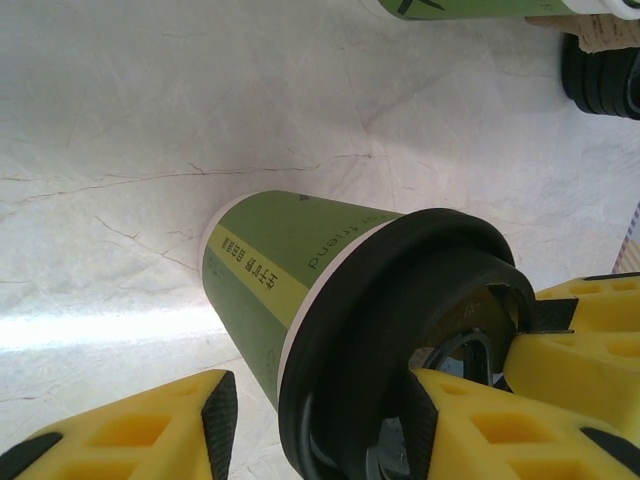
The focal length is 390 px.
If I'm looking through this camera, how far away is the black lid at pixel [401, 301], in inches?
3.4 inches
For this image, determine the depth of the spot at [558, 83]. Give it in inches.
12.3 inches
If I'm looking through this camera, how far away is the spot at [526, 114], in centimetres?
29.8 centimetres
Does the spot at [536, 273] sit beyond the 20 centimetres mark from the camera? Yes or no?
yes
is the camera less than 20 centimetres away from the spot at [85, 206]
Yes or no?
yes
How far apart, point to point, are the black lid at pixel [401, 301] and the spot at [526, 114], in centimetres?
27.8 centimetres
